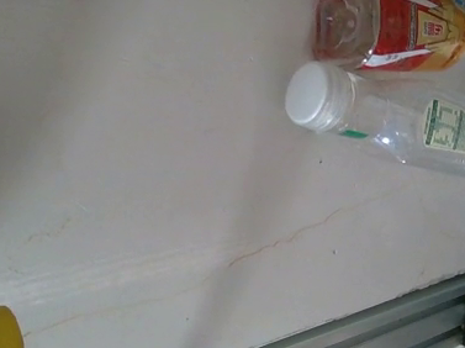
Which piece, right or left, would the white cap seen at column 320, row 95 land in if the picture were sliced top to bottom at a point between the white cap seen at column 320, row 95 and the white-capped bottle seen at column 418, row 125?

Left

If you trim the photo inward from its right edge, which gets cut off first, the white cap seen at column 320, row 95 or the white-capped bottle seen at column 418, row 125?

The white-capped bottle

